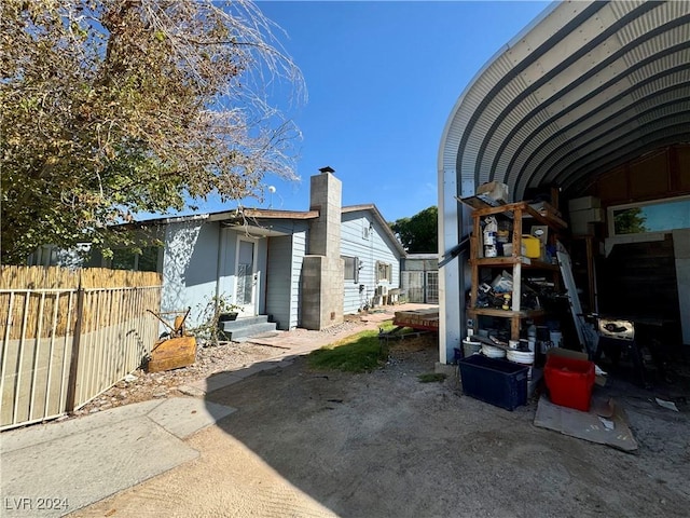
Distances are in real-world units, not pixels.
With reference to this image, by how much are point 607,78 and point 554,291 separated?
3195 mm

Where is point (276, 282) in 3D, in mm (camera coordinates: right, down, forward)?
(-1985, 672, 8508)

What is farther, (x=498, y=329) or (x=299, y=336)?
(x=299, y=336)

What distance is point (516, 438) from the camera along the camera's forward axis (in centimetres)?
261

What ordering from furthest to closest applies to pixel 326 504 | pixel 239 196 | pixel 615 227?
pixel 615 227
pixel 239 196
pixel 326 504

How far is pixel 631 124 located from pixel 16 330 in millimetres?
8589

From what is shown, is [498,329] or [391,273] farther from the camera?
[391,273]

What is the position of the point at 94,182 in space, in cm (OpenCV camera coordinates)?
(-367, -111, 430)

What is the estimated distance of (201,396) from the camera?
3867 millimetres

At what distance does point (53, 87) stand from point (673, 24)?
6.48 metres

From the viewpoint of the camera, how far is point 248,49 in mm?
3830

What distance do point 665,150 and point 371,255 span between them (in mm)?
9186

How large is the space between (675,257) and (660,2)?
5628mm

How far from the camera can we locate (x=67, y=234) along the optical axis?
4.29 metres

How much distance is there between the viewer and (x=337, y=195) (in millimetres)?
9484

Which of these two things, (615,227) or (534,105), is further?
(615,227)

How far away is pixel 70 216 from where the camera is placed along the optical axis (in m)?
3.82

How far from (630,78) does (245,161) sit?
18.0 ft

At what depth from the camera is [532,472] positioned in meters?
2.16

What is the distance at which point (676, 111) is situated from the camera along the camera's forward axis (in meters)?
4.61

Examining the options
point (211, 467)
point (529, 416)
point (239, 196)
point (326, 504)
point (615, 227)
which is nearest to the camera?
point (326, 504)

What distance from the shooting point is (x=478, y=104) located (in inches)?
159

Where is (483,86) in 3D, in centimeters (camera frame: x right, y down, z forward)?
(183, -227, 388)
